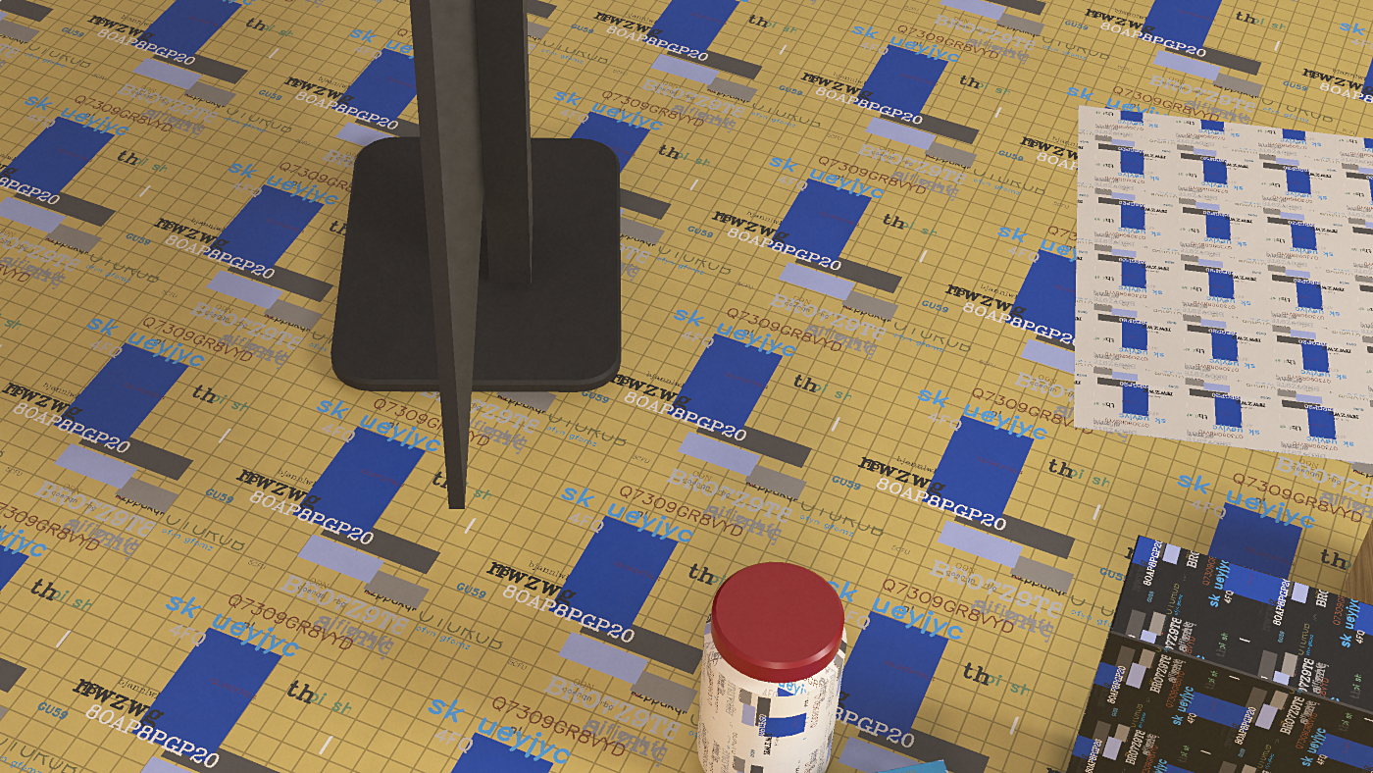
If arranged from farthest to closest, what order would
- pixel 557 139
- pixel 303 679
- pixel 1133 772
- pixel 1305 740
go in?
1. pixel 557 139
2. pixel 303 679
3. pixel 1133 772
4. pixel 1305 740

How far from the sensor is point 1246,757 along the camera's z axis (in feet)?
3.034

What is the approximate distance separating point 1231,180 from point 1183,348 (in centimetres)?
16.5

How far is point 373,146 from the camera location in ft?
4.392

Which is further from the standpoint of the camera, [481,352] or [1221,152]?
[1221,152]

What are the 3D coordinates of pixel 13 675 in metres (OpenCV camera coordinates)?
(-0.344, 0.148, 1.063)

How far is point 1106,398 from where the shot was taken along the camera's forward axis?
1222 mm

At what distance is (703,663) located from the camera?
3.225 feet

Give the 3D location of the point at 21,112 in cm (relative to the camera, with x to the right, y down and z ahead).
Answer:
(-43.7, -18.0, 136.5)

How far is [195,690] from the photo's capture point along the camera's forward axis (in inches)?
41.75

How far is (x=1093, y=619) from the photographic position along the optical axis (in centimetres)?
111.1

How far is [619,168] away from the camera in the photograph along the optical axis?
4.380 ft

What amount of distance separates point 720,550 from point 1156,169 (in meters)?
0.438

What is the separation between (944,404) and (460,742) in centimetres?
35.7

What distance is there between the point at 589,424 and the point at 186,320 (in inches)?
10.02

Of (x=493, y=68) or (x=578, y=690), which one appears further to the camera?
(x=493, y=68)

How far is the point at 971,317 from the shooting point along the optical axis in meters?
1.265
